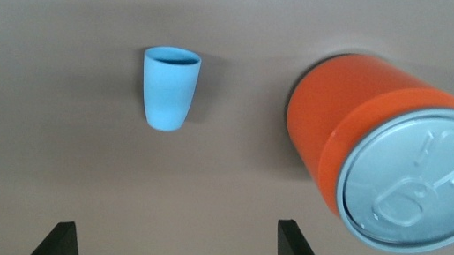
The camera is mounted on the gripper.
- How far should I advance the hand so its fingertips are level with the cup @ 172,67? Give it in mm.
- approx. 277 millimetres
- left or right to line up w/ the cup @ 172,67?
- left
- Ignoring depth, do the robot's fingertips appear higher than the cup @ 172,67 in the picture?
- no
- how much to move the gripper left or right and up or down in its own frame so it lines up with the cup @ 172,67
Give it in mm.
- 22 millimetres to the left, then 72 millimetres up
